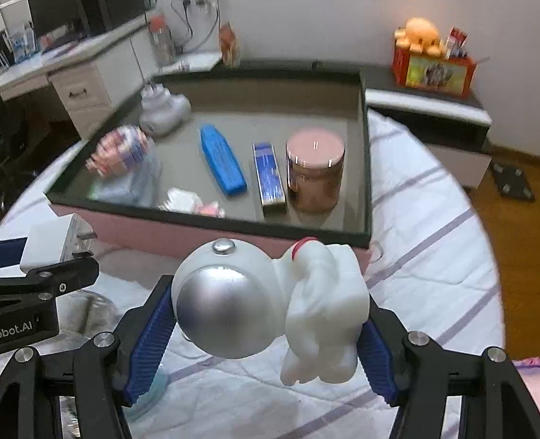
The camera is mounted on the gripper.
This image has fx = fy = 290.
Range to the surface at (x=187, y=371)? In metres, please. Roughly 0.17 m.
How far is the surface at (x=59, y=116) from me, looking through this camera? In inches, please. It's roughly 74 in from the lens.
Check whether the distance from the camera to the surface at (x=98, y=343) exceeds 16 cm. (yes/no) no
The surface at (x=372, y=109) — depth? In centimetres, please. 96 cm.
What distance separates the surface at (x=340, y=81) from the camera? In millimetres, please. The surface at (x=340, y=81) sits about 309 mm away.
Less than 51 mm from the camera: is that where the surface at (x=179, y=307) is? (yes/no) no
